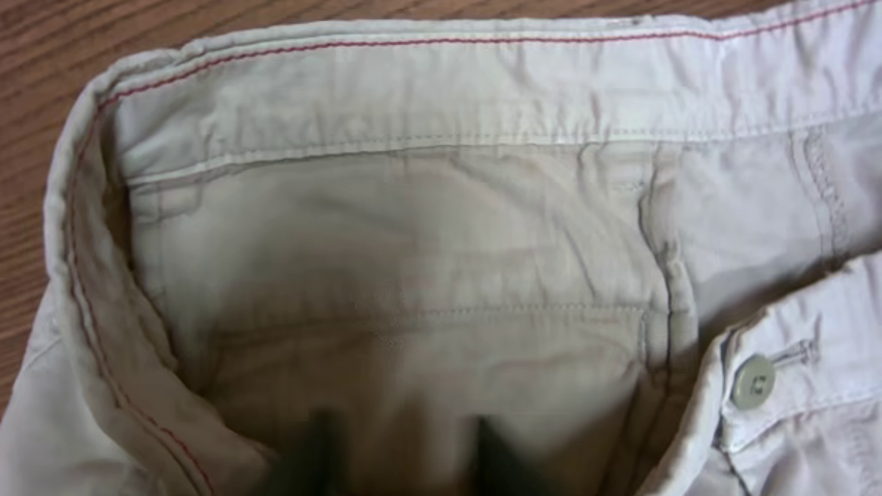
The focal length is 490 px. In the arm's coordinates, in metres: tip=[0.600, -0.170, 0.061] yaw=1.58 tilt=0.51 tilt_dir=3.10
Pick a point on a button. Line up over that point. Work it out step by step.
Button: pixel (754, 386)
Spot straight below the gripper: (398, 376)
Error right in the image: about 0.112 m
Error up in the image: about -0.002 m
Image right, in the arm's axes = (cos(yaw), sin(yaw)) = (cos(1.58), sin(1.58)) = (-0.009, 1.000)
Image up, in the arm's axes = (-sin(yaw), cos(yaw)) = (-1.000, -0.009)
Move = error right * image right + error up * image up = 0.112 * (-0.009, 1.000) + (-0.002) * (-1.000, -0.009) = (0.001, 0.112) m
New position = tip + move = (0.600, -0.170) + (0.001, 0.112) = (0.601, -0.058) m
Distance to move = sqrt(0.001^2 + 0.112^2) = 0.112 m
Lined up before moving (within 0.02 m)? 0.112 >= 0.02, so no
